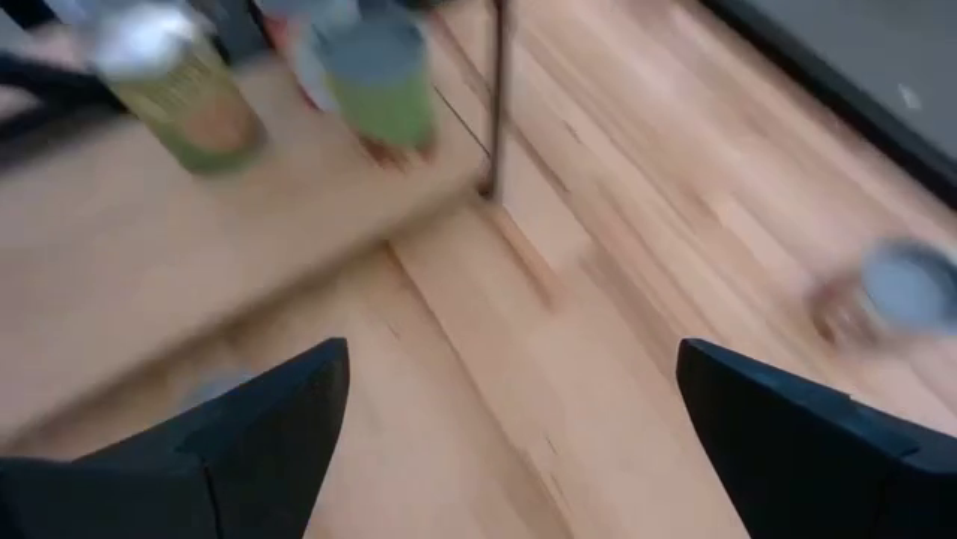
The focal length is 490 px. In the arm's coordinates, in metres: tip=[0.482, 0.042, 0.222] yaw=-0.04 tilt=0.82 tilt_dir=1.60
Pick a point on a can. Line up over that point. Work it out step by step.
Can: at (157, 62)
Where the gripper would land: (514, 459)
Error right in the image ≈ -0.196 m
Error up in the image ≈ 0.195 m
Image right, in the arm's axes = (cos(yaw), sin(yaw)) = (cos(-0.04), sin(-0.04)) = (0.999, -0.040)
Image up, in the arm's axes = (-sin(yaw), cos(yaw)) = (0.040, 0.999)
Move = error right × image right + error up × image up = -0.196 × (0.999, -0.040) + 0.195 × (0.040, 0.999) = (-0.188, 0.203) m
Goal = tip + move = (0.482, 0.042) + (-0.188, 0.203) = (0.294, 0.245) m
Length of the move = √((-0.188)² + 0.203²) = 0.277 m
Lined up before moving (within 0.02 m)? 0.277 ≥ 0.02, so no
